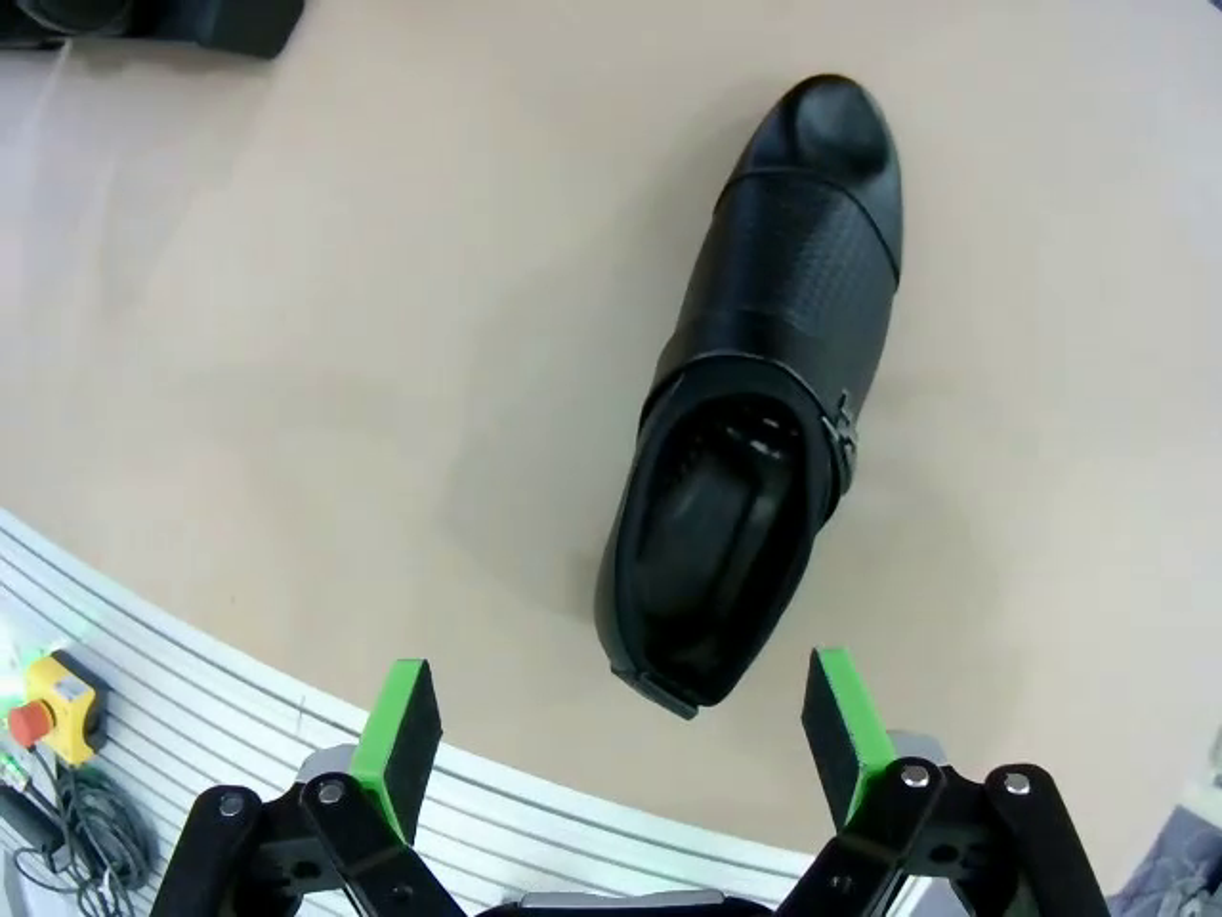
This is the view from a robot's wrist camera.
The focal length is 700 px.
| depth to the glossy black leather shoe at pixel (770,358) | 21.5 centimetres. |
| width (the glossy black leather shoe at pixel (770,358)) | 7.2 centimetres. |
